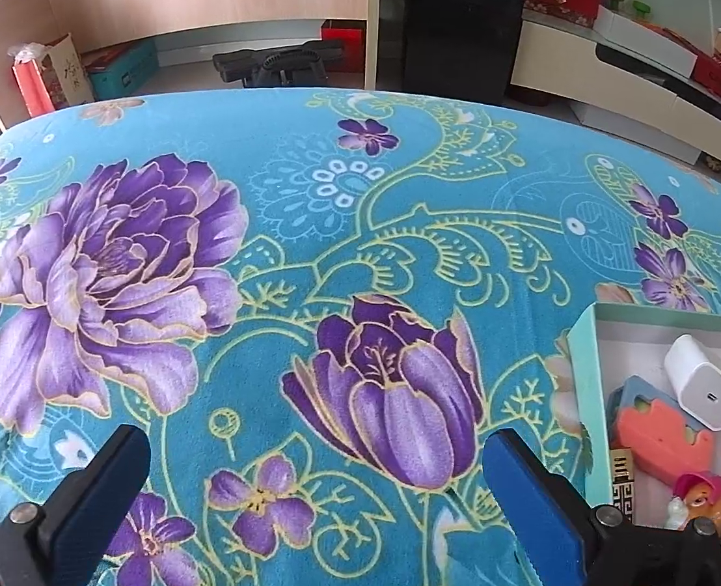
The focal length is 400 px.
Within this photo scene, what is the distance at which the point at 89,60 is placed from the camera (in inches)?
41.34

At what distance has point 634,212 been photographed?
0.26 meters

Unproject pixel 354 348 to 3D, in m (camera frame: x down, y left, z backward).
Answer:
(0.026, 0.002, -0.186)

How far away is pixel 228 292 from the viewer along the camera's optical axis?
0.648 feet

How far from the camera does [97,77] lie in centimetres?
104.1

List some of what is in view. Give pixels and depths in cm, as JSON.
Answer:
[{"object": "bare flowered blanket", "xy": [241, 255], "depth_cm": 21.3}]

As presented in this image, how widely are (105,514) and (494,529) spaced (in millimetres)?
144

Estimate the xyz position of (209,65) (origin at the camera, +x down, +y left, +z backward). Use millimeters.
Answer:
(-923, 574, -1330)

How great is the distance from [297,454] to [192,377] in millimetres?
61

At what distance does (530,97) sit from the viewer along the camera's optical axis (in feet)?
3.96

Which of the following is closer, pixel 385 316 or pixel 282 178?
pixel 385 316

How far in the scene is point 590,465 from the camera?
0.480ft

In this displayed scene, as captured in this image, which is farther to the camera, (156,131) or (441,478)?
(156,131)

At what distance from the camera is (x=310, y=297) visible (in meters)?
0.20

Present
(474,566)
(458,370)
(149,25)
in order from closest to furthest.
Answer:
(474,566) < (458,370) < (149,25)

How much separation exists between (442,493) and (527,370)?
7.4 cm

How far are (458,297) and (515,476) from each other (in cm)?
12.5

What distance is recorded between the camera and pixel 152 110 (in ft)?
1.02
